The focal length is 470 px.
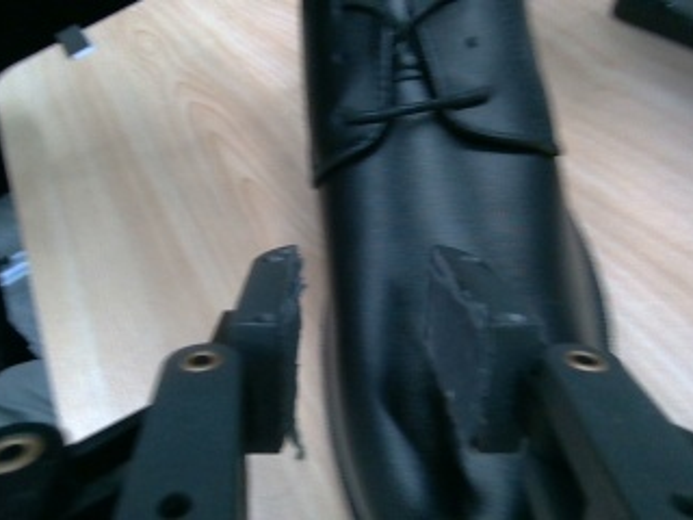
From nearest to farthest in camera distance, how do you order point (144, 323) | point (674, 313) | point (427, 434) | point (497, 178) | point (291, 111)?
point (427, 434) → point (497, 178) → point (674, 313) → point (144, 323) → point (291, 111)

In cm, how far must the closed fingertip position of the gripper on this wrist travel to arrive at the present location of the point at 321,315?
9.1

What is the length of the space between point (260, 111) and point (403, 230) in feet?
0.652

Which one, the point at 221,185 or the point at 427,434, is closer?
the point at 427,434

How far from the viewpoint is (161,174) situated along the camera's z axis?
0.273m

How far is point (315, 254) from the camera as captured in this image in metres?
0.220

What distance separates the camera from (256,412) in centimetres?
7.7

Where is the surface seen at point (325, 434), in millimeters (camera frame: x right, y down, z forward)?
(-8, 65, 175)

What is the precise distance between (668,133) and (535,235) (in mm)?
160

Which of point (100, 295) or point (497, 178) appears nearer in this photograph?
point (497, 178)

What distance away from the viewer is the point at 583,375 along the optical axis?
0.067 meters

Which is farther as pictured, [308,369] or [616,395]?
[308,369]

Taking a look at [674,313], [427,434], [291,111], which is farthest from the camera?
[291,111]

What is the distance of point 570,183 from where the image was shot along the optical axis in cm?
21.7

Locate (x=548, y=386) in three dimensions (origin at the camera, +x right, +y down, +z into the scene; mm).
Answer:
(28, 18, 67)

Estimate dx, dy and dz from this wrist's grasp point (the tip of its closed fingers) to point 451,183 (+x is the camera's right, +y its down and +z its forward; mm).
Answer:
(23, -28, 8)

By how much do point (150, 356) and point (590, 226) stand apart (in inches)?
7.86

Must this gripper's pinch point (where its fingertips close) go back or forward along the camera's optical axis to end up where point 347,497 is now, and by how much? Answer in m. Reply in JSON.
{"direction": "forward", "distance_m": 0.049}

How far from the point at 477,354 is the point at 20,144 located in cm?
36.4

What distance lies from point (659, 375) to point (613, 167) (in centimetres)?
9.7

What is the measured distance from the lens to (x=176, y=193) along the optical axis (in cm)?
26.1

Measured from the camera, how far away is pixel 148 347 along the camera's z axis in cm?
20.9

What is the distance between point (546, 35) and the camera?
27.6 centimetres

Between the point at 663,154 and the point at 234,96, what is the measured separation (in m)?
0.237

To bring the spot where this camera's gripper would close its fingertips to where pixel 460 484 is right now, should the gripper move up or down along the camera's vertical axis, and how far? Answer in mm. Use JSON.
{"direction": "down", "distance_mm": 36}

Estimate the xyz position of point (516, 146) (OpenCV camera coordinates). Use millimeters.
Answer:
(44, -30, 125)

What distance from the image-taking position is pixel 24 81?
0.366 metres
